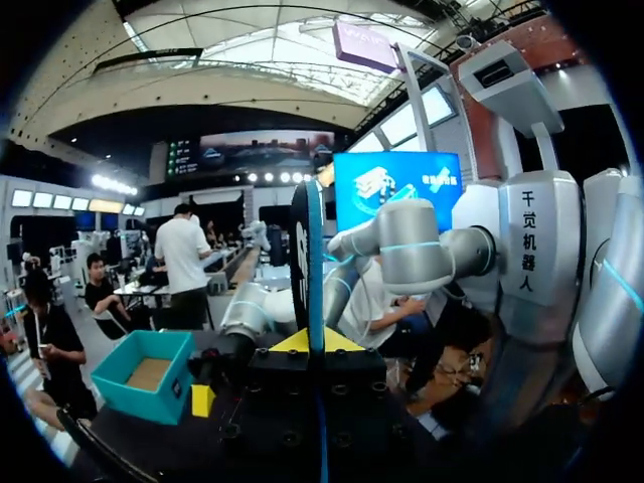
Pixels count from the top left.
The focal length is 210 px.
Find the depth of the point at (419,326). Approx. 47.2 in.
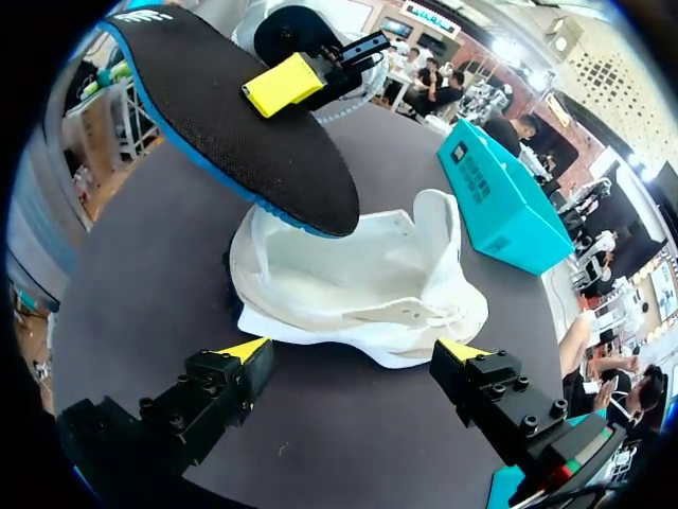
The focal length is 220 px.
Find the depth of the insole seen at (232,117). Approx. 2.5 in.
